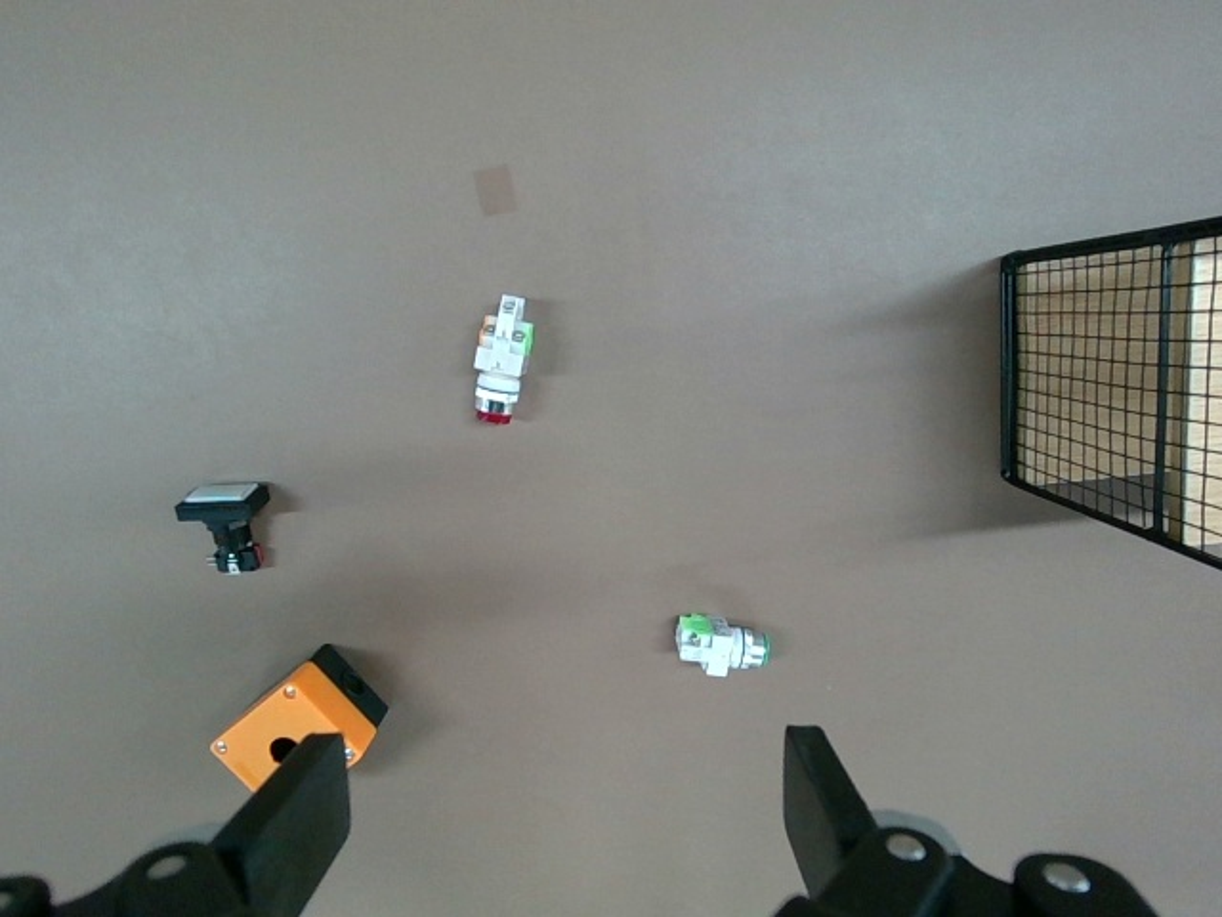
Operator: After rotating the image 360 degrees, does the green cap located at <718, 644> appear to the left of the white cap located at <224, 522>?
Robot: no
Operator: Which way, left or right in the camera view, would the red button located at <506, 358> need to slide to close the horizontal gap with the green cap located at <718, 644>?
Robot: right
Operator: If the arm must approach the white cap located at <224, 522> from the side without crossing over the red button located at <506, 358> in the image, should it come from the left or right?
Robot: left
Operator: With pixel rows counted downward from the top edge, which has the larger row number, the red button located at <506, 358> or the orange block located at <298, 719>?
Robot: the orange block
